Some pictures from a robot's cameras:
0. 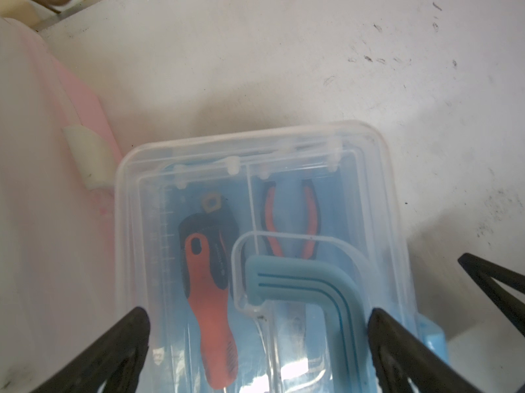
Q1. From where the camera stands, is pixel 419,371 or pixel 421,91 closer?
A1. Pixel 419,371

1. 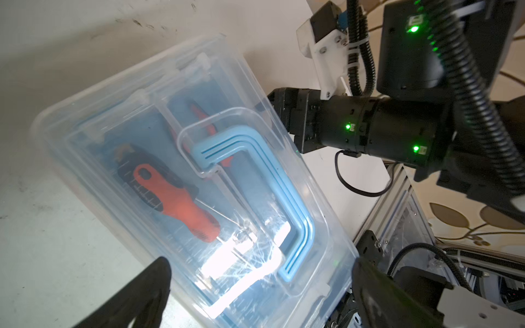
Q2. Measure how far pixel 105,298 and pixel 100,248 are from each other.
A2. 5.0cm

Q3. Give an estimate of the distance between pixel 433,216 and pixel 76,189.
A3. 76.8cm

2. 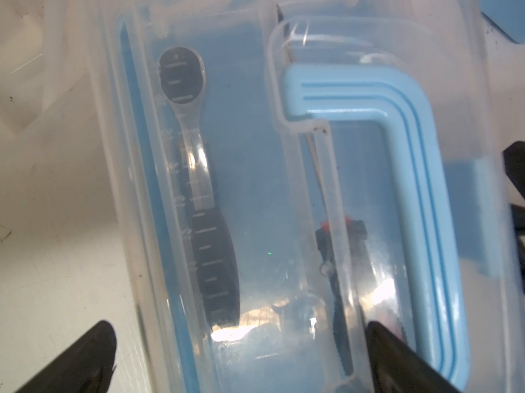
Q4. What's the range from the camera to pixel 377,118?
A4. 9.7cm

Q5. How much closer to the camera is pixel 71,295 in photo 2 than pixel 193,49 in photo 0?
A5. 6.6cm

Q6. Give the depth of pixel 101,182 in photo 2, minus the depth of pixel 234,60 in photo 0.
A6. -6.2cm

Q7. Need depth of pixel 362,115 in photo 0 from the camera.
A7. 23.8cm

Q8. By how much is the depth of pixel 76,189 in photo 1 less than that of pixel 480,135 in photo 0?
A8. 4.1cm

